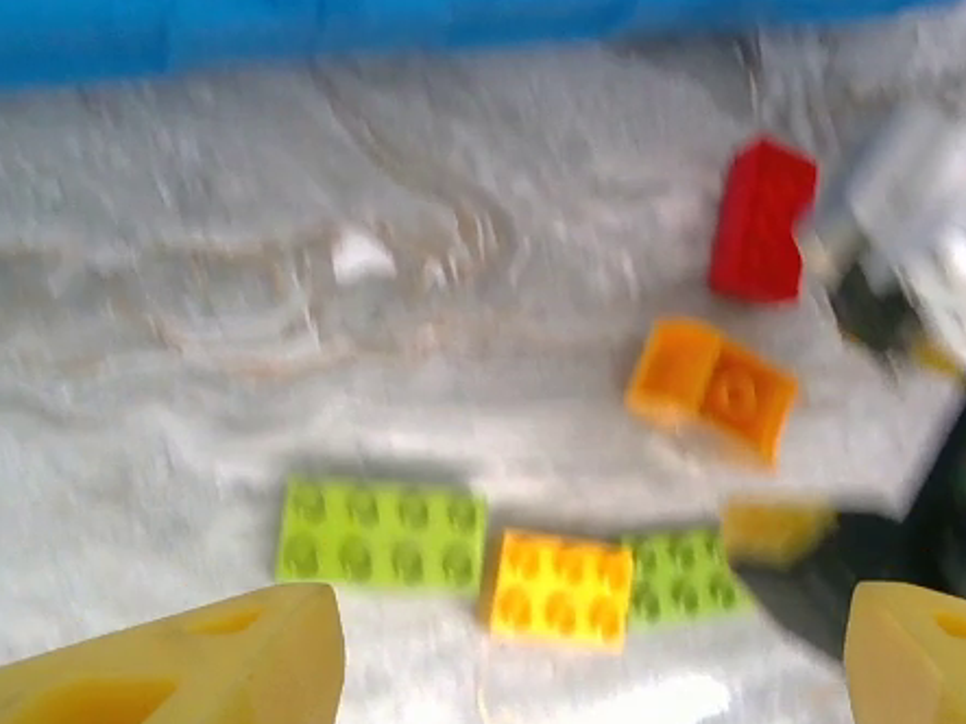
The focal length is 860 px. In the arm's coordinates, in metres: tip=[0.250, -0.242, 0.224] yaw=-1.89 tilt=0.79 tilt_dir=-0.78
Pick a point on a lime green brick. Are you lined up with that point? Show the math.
Lime green brick: pixel (376, 535)
Where the gripper would land if lowered straight down: (342, 561)
Error right in the image ≈ 0.010 m
Error up in the image ≈ 0.008 m
Image right, in the arm's axes = (cos(yaw), sin(yaw)) = (cos(-1.89), sin(-1.89)) = (-0.314, -0.949)
Image up, in the arm's axes = (-sin(yaw), cos(yaw)) = (0.949, -0.314)
Move = error right × image right + error up × image up = 0.010 × (-0.314, -0.949) + 0.008 × (0.949, -0.314) = (0.004, -0.012) m
Goal = tip + move = (0.250, -0.242) + (0.004, -0.012) = (0.254, -0.254) m
Distance to move = √(0.004² + (-0.012)²) = 0.013 m
Lined up (within 0.02 m)? 0.013 < 0.02, so yes
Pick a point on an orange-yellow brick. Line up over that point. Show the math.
Orange-yellow brick: pixel (559, 589)
Where the gripper would land if lowered straight down: (342, 561)
Error right in the image ≈ 0.072 m
Error up in the image ≈ -0.010 m
Image right, in the arm's axes = (cos(yaw), sin(yaw)) = (cos(-1.89), sin(-1.89)) = (-0.314, -0.949)
Image up, in the arm's axes = (-sin(yaw), cos(yaw)) = (0.949, -0.314)
Move = error right × image right + error up × image up = 0.072 × (-0.314, -0.949) + (-0.010) × (0.949, -0.314) = (-0.032, -0.065) m
Goal = tip + move = (0.250, -0.242) + (-0.032, -0.065) = (0.218, -0.307) m
Distance to move = √((-0.032)² + (-0.065)²) = 0.072 m
Lined up before the move (within 0.02 m)? 0.072 ≥ 0.02, so no
